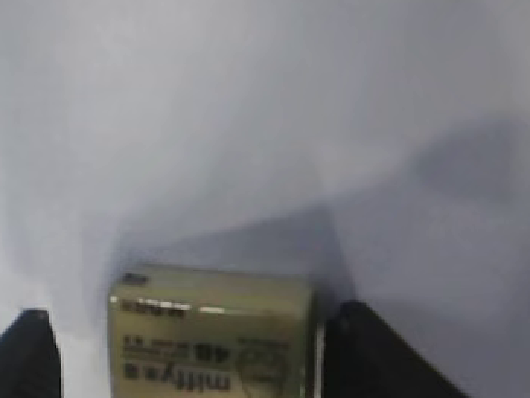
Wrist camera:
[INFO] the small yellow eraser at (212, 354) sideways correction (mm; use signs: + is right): 3
